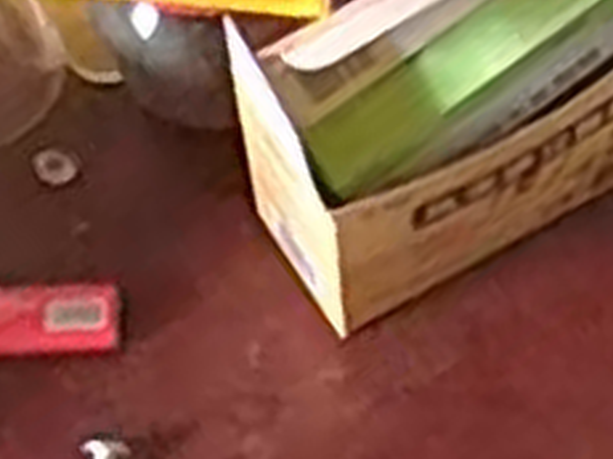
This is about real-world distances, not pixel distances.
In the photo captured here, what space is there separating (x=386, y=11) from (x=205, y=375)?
0.16 m

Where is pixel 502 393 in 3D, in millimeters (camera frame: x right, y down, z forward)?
(66, 55, 564)

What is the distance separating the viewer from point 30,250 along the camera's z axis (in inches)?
23.90

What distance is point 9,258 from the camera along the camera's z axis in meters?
0.61

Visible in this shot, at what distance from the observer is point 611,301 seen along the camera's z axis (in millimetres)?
576

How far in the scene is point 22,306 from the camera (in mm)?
580

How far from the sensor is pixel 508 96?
1.679ft

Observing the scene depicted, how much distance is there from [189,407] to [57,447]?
1.73 inches

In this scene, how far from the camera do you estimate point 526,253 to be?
58.5 cm

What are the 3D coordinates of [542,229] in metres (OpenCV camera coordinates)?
(0.083, 0.000, 0.587)

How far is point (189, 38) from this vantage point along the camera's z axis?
1.767 ft

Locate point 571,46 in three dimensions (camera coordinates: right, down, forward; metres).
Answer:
(0.081, -0.056, 0.509)

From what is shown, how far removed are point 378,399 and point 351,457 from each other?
0.87 inches

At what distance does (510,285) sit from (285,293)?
7.8 cm

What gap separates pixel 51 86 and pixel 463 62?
7.39 inches

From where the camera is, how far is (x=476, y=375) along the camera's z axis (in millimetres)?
567

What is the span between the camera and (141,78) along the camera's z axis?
558 millimetres
